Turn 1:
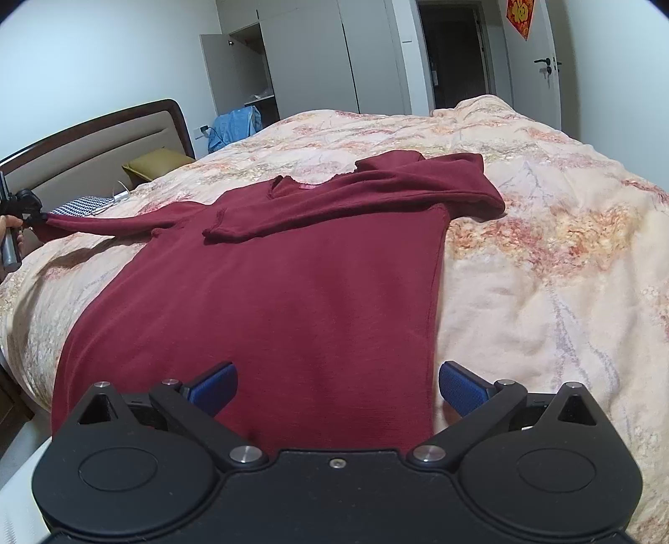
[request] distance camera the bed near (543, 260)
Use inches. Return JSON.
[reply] {"answer_in": 8.7}
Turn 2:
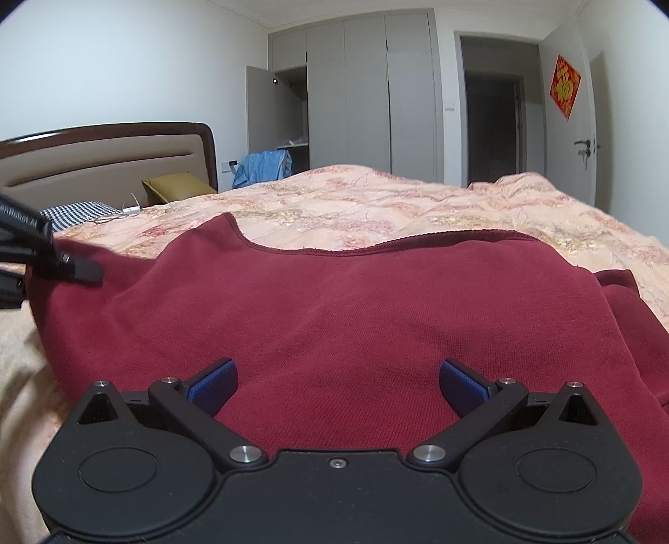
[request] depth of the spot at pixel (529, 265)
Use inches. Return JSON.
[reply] {"answer_in": 7.4}
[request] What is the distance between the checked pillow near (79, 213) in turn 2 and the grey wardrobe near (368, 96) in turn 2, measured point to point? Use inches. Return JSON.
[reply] {"answer_in": 99.7}
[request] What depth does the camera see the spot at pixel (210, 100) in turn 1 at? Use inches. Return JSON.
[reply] {"answer_in": 95.2}
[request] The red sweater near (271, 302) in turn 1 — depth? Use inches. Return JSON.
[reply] {"answer_in": 8.8}
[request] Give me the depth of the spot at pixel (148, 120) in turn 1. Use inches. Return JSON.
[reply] {"answer_in": 64.5}
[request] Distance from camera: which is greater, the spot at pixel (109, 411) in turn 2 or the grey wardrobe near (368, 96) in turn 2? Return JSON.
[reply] {"answer": "grey wardrobe near (368, 96) in turn 2"}
